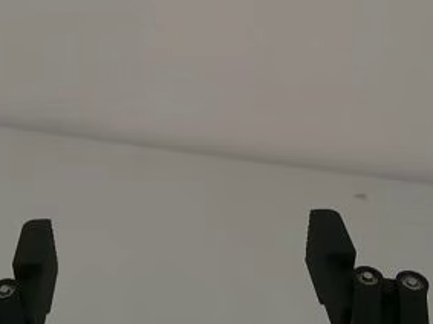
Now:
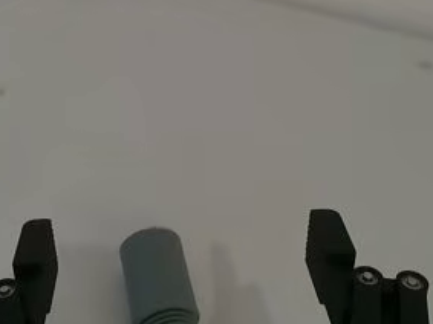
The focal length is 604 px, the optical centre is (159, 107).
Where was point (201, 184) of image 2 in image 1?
[177, 315]
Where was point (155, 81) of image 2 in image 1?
[129, 233]
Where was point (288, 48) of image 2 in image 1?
[242, 195]
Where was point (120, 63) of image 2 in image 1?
[97, 220]
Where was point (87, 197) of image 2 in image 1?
out of view
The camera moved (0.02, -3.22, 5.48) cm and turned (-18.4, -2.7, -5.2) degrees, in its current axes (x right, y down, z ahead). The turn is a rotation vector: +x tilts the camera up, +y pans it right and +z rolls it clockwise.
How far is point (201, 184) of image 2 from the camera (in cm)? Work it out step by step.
In image 1: (177, 315)
Lens distortion: small
With the camera's turn undone = (177, 315) rotated by (18.4, 2.7, 5.2) degrees = (195, 116)
Shift in y = 116 − 184 = -68 px
Pixels from centre = 116 − 107 = 9 px
Depth = (focal length × move down − pixels from centre × move ahead) / shift = (604 × (-3.22) − 9 × 5.48) / (-68) = (-1944.88 − 49.32) / (-68) = -1994.2 / (-68) = 29.3 cm
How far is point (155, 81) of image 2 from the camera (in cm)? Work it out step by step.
In image 1: (129, 233)
Lens distortion: small
With the camera's turn undone = (129, 233) rotated by (18.4, 2.7, 5.2) degrees = (156, 35)
Shift in y = 35 − 81 = -46 px
Pixels from centre = 35 − 107 = -72 px
Depth = (focal length × move down − pixels from centre × move ahead) / shift = (604 × (-3.22) − (-72) × 5.48) / (-46) = (-1944.88 − (-394.56)) / (-46) = -1550.32 / (-46) = 33.7 cm
